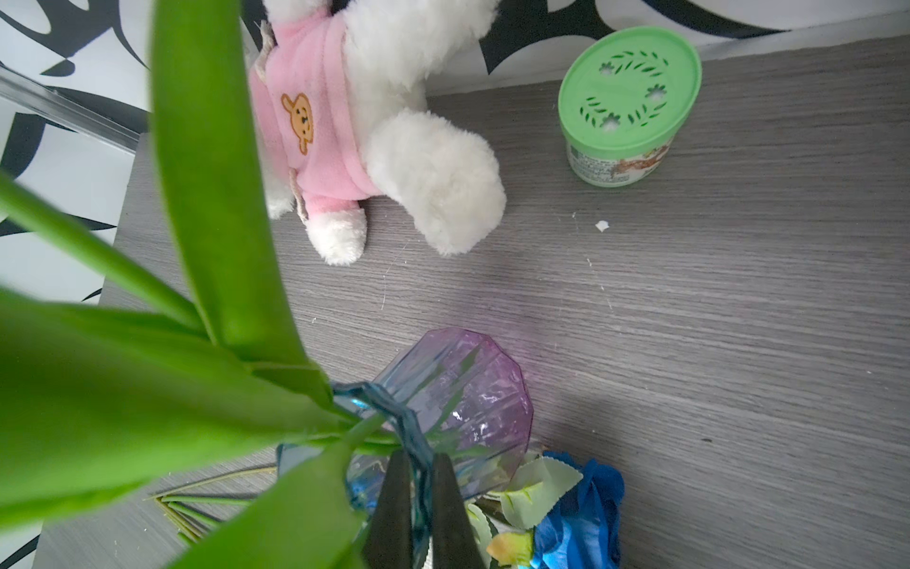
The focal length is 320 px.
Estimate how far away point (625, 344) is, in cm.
20.2
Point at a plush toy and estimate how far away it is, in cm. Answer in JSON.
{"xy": [352, 141], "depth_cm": 22.8}
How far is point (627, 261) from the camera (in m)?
0.21
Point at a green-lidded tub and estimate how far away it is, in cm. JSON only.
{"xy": [633, 79], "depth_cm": 17.4}
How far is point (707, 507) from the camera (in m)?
0.17
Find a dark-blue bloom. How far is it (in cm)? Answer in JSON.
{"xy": [576, 536], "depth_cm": 15.4}
